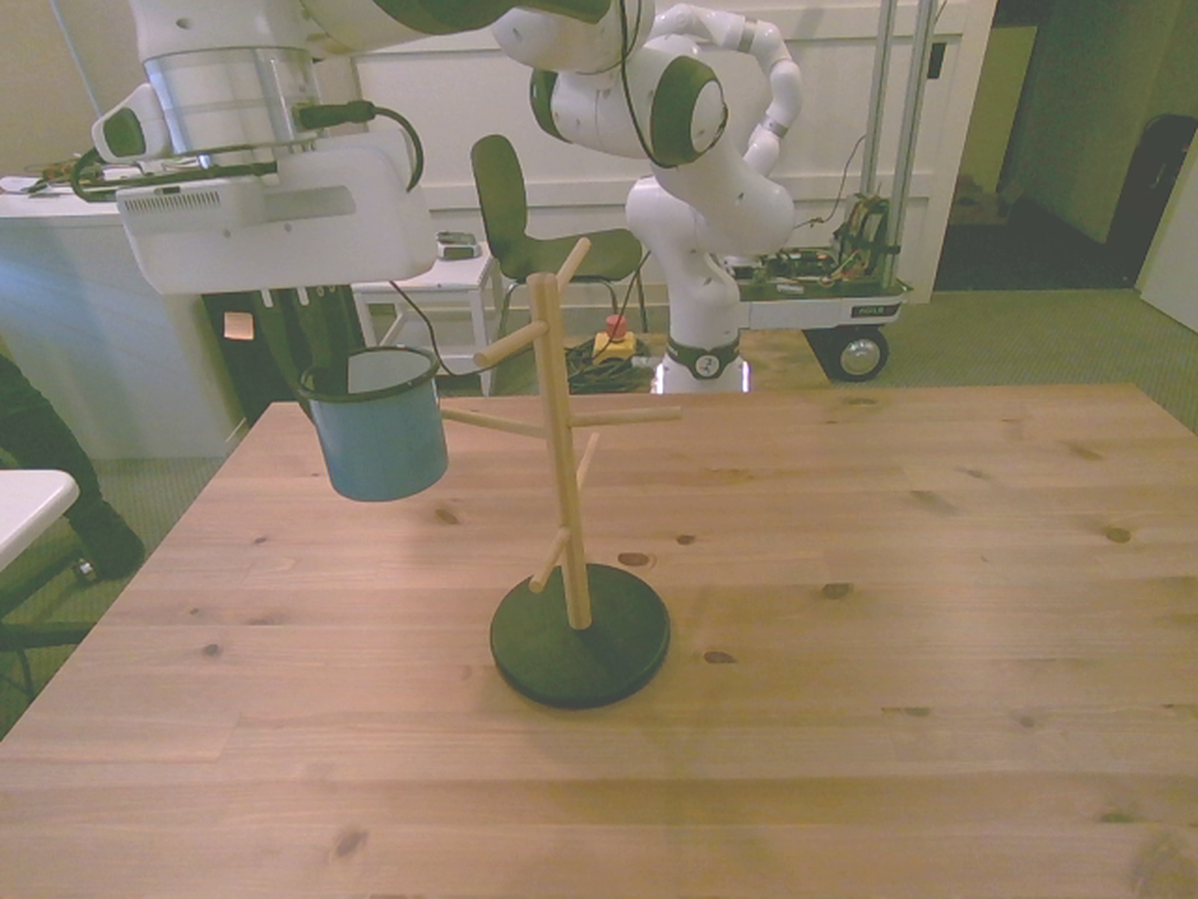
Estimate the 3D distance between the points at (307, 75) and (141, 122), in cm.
9.3
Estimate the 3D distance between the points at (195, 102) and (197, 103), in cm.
0.1
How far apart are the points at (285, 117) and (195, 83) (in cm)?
4.3
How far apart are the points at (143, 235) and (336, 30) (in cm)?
17.2
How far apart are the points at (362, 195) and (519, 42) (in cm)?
28.9
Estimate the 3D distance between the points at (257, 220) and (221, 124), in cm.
5.6
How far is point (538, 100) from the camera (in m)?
0.780
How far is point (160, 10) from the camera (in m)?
0.361
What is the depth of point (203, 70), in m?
0.368
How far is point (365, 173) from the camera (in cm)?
38.9
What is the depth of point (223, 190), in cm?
42.3
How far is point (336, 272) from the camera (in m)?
0.422
